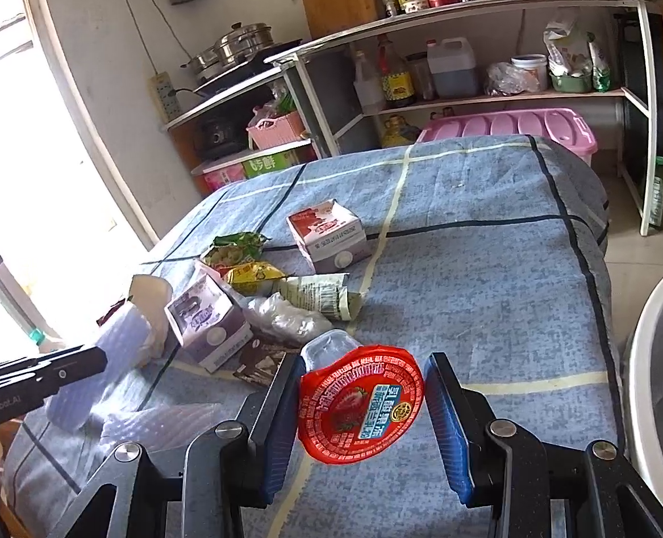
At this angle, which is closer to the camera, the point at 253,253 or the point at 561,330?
the point at 561,330

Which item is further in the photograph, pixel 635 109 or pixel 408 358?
pixel 635 109

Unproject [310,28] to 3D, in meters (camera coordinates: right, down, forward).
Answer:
(-0.109, -0.995, 1.196)

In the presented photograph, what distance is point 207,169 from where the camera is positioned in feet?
4.640

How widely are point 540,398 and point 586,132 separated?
93.5 centimetres

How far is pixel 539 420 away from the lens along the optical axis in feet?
0.440

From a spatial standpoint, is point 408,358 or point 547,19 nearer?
point 408,358

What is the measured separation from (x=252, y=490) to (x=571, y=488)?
74 mm

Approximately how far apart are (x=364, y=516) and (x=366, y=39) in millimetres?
1349

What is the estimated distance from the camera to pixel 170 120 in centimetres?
133.4

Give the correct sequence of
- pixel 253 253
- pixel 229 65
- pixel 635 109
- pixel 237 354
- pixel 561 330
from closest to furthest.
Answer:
pixel 561 330
pixel 237 354
pixel 253 253
pixel 635 109
pixel 229 65

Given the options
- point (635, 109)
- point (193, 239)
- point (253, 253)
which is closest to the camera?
point (253, 253)

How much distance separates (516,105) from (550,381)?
3.879 ft

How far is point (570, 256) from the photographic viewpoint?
20.2 cm

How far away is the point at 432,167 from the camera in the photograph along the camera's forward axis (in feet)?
1.274

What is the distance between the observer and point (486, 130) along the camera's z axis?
928 mm

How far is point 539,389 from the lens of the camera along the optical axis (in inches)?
5.76

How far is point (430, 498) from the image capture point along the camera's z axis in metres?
0.127

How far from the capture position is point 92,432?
239 millimetres

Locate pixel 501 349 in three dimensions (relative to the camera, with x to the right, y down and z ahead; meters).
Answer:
(0.094, 0.045, 0.175)

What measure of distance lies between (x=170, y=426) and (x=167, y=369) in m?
0.107

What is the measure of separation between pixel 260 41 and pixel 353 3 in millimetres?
384

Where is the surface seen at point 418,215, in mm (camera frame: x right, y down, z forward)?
(79, -49, 310)
